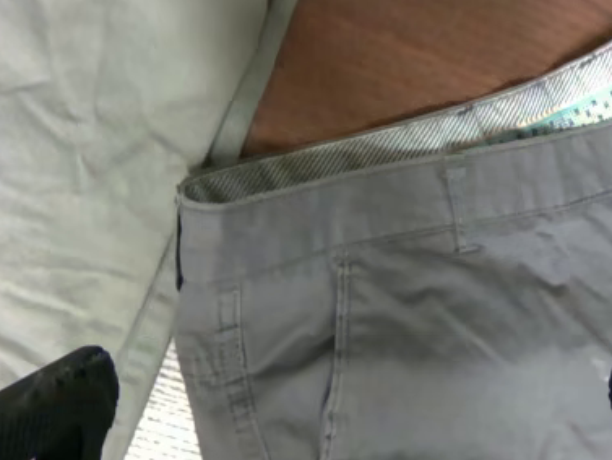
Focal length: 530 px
if the hand moves 10 cm straight ahead, does it still fall short of the grey shorts near [432, 267]
Write 1 for yes and 0 for no.
1

Distance the end effector must still advance to draw level with the fabric near [54, 13], in centimetres?
16.9

sideways move needed to align with the waistband near [432, 192], in centimetres? Positive means right.
3.4

how far forward along the tool axis is the waistband near [432, 192] relative to the finger tips
(in centimetres)
17.2

Across and up/down, how far is the fabric near [54, 13] from where the TCP is pointing, in centimetres? Positive means right and down.
-13.7, -3.9

